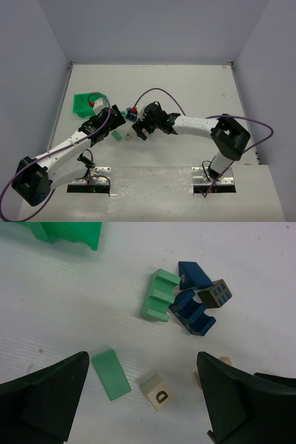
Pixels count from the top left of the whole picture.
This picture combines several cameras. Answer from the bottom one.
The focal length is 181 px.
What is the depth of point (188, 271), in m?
0.240
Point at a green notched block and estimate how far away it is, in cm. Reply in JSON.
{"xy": [159, 294], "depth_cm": 21.9}
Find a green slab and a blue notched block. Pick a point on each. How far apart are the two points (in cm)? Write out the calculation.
Green slab: pixel (110, 373), depth ~ 22.2 cm
Blue notched block: pixel (193, 312), depth ~ 23.9 cm
Gap across the image ~ 13.1 cm
Depth gap = 23.9 - 22.2 = 1.7 cm
Distance = sqrt(gap across the image**2 + depth gap**2) = sqrt(13.1**2 + 1.7**2) = 13.2 cm
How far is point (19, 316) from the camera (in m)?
0.197
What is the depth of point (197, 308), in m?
0.239
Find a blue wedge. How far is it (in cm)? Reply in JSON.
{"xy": [194, 273], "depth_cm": 23.8}
